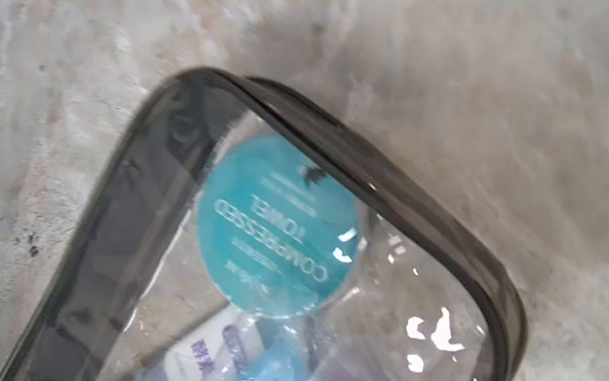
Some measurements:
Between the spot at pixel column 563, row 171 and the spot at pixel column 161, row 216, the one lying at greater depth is the spot at pixel column 161, row 216.
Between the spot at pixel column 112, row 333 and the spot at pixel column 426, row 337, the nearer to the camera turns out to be the spot at pixel column 426, row 337.
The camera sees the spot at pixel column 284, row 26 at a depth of 218 mm.
